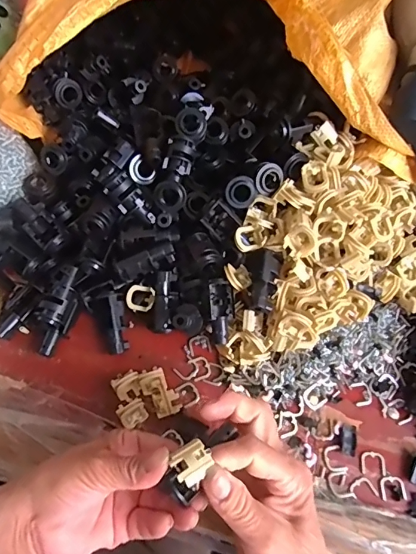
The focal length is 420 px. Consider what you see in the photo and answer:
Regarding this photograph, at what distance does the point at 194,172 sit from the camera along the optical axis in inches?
15.53

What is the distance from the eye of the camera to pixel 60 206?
382 millimetres

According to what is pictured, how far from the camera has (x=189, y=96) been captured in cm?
42.7

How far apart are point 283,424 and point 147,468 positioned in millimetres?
147

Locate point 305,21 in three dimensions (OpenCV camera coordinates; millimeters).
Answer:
(76, -200, 331)

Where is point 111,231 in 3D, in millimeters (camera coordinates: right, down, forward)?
(-86, -41, 379)

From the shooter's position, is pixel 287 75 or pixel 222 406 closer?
pixel 222 406

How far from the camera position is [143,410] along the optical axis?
347mm

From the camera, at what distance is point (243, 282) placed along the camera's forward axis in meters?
0.360

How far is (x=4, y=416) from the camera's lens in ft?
1.080

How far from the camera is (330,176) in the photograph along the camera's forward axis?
1.190 feet

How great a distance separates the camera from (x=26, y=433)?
12.89 inches

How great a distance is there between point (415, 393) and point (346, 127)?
0.242 metres

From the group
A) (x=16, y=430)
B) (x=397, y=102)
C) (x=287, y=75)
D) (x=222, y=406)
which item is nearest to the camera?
(x=222, y=406)

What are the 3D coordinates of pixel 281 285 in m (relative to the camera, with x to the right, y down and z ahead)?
(0.061, 0.007, 0.348)

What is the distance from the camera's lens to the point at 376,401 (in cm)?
36.1

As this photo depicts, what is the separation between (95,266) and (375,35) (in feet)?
1.019

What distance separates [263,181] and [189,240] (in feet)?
0.264

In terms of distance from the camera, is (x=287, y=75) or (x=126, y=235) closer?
(x=126, y=235)

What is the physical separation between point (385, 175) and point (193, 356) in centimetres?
24.0

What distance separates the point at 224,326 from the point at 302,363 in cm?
7.5

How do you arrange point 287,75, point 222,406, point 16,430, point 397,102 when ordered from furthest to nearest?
point 287,75
point 397,102
point 16,430
point 222,406
